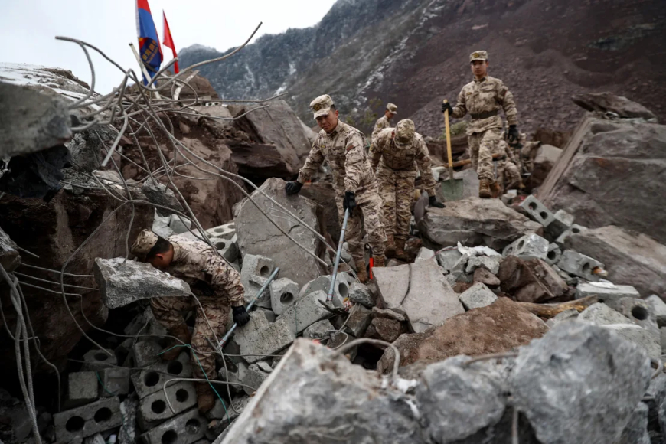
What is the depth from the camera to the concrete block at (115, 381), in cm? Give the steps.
Opposite edges: (100, 381), (129, 381)
Physical span parallel to the image plane ~ 28.1 cm
Span in pixels = 129 - 100 = 29 px
Focal length ~ 350 px
Distance from the camera = focal length * physical span / span in pixels = 350 * 28.1 / 29 = 339.1 cm
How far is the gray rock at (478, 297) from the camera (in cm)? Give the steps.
Opposite edges: (464, 307), (489, 289)
Physical span parallel to the image plane ~ 29.1 cm
Span in pixels = sqrt((489 - 464)**2 + (307 - 289)**2) = 31 px
Distance from the camera = focal length * physical span / span in pixels = 350 * 29.1 / 31 = 328.5 cm
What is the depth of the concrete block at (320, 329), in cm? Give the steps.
Opposite edges: (303, 336), (329, 320)
Physical span parallel to the image plane ~ 29.1 cm
Span in pixels = sqrt((329 - 303)**2 + (336 - 320)**2) = 31 px
Distance from the camera = focal length * physical span / span in pixels = 350 * 29.1 / 31 = 328.5 cm
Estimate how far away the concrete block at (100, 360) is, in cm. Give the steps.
Opposite edges: (83, 360), (117, 360)
Physical span parallel to the image plane ~ 33.7 cm
Span in pixels = 117 - 83 = 34 px
Distance from the camera = focal length * physical span / span in pixels = 350 * 33.7 / 34 = 346.9 cm
